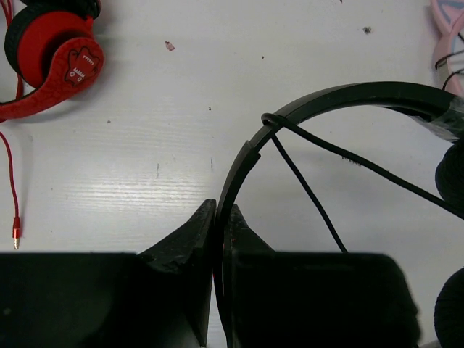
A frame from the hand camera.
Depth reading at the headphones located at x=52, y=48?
The camera is 26.6 centimeters from the headphones located at x=52, y=48.
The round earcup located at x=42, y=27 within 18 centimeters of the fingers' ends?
Nope
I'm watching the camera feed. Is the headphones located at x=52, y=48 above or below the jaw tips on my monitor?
The headphones located at x=52, y=48 appears above the jaw tips in the photo.
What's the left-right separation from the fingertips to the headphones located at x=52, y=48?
16.5 centimeters to the left, roughly.
